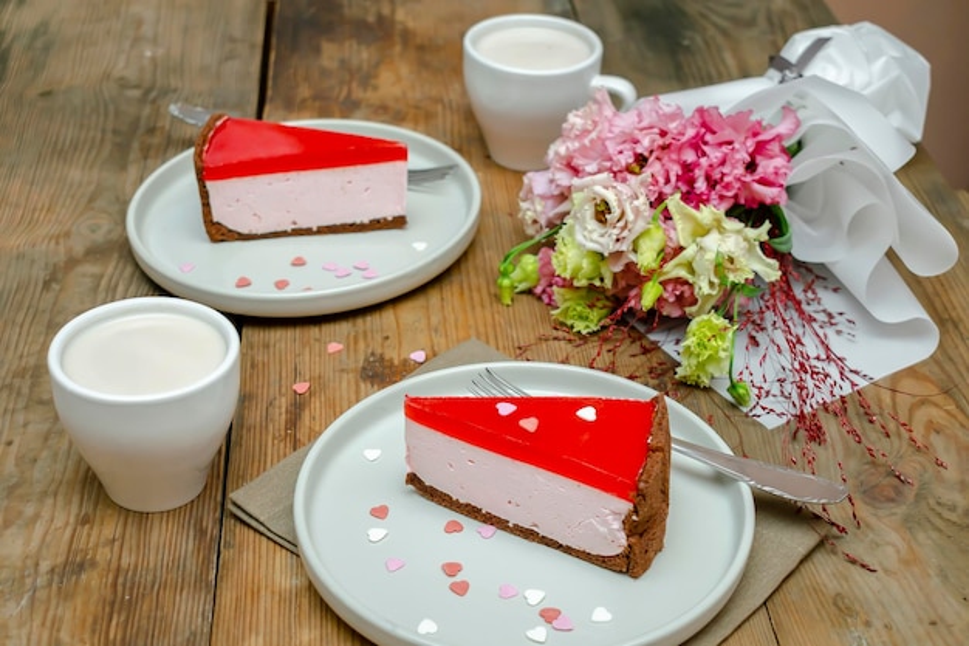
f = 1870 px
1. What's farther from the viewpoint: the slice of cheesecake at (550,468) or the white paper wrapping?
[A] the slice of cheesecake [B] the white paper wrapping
[B]
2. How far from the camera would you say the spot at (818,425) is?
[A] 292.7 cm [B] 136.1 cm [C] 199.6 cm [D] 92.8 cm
[D]
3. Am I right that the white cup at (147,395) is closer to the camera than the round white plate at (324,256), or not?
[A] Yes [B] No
[A]
